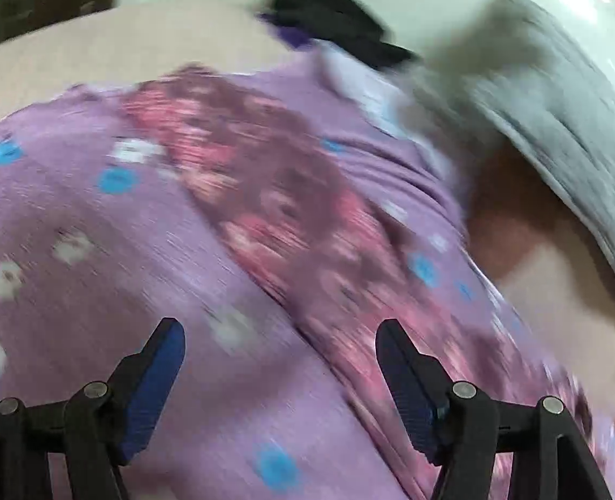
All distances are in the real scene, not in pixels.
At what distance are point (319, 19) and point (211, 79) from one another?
0.27 metres

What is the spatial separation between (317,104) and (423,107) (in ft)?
0.60

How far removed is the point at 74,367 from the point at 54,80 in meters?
0.24

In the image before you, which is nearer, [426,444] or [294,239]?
[426,444]

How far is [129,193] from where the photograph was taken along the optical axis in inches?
7.60

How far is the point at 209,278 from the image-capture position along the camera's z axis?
7.57 inches

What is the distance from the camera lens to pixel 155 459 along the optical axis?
0.404ft

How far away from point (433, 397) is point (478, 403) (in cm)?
1.2

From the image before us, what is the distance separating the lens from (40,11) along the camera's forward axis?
1.240 feet

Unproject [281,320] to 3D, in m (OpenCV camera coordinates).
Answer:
(-0.016, 0.043, 0.201)

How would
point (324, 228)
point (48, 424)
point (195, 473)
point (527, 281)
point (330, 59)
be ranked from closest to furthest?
1. point (48, 424)
2. point (195, 473)
3. point (324, 228)
4. point (330, 59)
5. point (527, 281)

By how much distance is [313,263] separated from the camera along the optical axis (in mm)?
222

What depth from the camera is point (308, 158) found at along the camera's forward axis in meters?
0.26

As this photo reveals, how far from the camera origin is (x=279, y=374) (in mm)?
182

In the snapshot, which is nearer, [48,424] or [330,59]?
[48,424]

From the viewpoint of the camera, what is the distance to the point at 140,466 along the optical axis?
11.7 cm

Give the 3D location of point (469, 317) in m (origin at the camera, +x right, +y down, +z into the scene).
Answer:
(0.181, 0.076, 0.336)

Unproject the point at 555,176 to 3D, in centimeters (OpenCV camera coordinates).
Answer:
(25.9, -7.2, 27.0)

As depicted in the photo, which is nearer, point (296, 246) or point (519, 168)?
point (296, 246)

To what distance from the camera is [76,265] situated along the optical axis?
0.15 metres

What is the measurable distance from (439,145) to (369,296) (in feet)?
0.84

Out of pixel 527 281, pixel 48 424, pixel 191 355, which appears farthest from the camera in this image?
pixel 527 281

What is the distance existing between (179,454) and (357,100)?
0.35 meters
